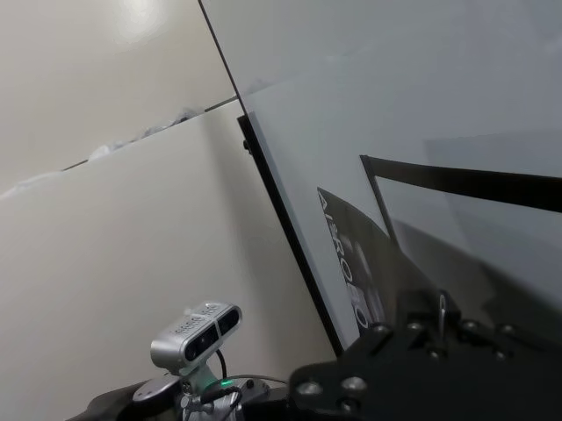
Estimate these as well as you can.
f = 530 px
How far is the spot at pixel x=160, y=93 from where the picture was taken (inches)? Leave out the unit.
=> 47.4
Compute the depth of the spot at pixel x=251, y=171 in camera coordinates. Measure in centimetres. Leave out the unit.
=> 108.8
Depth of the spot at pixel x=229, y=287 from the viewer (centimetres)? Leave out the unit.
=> 112.3
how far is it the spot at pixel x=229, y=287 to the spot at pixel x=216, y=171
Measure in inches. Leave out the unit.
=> 9.7
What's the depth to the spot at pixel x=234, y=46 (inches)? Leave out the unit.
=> 29.0
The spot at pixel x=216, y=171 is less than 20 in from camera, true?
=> No.
